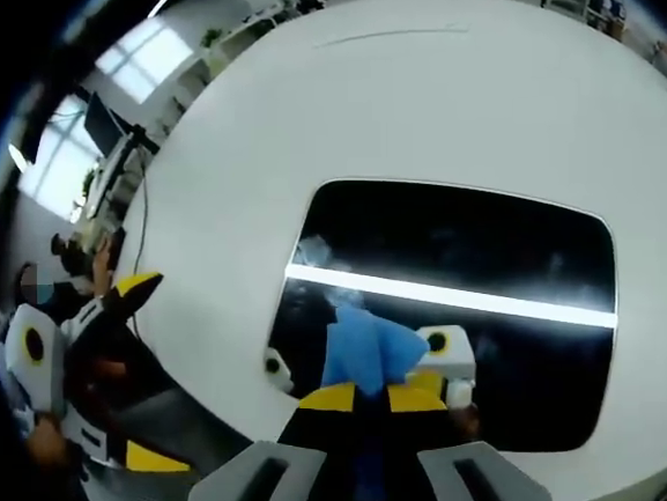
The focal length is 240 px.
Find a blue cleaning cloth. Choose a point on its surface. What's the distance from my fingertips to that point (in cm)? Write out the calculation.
Where the fingertips would meet: pixel (380, 373), depth: about 12.8 cm
Blue cleaning cloth: pixel (372, 351), depth: about 10.8 cm
Forward = object depth - fingertip depth = 10.8 - 12.8 = -2.0 cm
Right of the fingertips: about -0.5 cm
Down from the fingertips: about -2.0 cm
Total distance = sqrt(forward^2 + right^2 + down^2) = sqrt((-2.0)^2 + (-0.5)^2 + (-2.0)^2) = 2.9 cm
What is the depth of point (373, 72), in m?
0.23
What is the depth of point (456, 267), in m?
0.14
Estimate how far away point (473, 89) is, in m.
0.18
